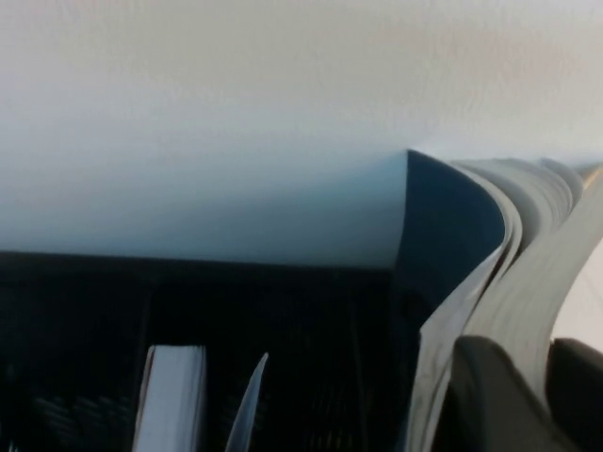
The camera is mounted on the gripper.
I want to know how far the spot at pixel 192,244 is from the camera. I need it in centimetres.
24.5

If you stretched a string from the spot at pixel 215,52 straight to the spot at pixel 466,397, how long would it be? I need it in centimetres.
13.1

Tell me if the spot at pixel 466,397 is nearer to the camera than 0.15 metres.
yes

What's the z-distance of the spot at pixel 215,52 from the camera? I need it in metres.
0.180

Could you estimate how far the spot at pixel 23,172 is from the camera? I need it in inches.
8.5

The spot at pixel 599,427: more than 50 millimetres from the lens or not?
yes

